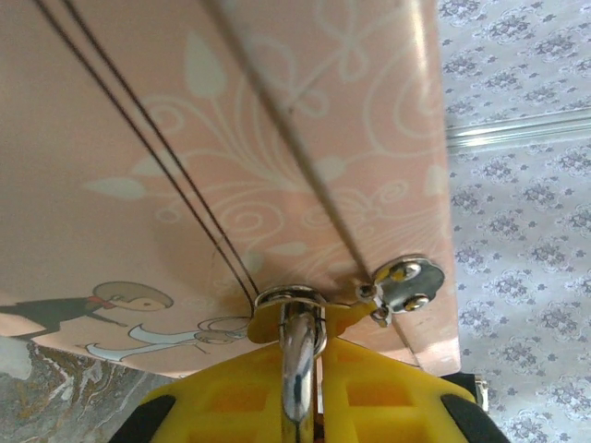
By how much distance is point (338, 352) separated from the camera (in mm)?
79

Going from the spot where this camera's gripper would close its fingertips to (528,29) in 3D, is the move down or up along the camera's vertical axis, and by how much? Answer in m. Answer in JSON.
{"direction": "up", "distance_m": 0.310}

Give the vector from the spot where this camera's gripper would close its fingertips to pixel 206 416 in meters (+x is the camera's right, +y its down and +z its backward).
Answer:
(-0.016, -0.004, 0.035)

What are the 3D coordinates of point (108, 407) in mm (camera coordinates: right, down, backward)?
(-77, 75, -144)

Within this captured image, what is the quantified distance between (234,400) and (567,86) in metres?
0.77

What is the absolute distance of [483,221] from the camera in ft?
2.31

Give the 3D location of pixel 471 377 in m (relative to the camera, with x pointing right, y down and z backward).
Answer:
(0.086, 0.078, -0.180)

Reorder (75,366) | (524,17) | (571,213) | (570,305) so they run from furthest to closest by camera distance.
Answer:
(571,213), (570,305), (524,17), (75,366)

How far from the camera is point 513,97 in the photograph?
2.117ft

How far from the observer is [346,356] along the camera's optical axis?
77mm

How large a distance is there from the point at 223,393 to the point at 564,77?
74.3 centimetres

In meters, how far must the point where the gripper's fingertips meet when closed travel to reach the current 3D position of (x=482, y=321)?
0.66

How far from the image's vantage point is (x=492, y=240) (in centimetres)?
68.6

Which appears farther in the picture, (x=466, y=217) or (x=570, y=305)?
(x=466, y=217)

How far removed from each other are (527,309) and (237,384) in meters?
0.71

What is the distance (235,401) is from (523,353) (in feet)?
2.29

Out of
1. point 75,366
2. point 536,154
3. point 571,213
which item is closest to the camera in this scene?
point 75,366

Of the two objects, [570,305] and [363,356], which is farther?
[570,305]

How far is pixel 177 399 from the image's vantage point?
6.3 cm

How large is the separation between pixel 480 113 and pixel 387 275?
2.434 ft

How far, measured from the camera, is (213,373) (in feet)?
0.23

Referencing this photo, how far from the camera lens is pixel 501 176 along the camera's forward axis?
0.71 m

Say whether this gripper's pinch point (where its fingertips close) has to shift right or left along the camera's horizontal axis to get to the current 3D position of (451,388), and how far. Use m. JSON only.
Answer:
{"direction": "right", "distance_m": 0.026}

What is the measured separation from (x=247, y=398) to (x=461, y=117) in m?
0.76

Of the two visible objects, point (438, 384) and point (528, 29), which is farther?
point (528, 29)

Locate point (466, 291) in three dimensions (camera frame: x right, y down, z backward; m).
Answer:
(0.313, 0.130, -0.676)

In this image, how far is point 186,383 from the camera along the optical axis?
0.221 feet
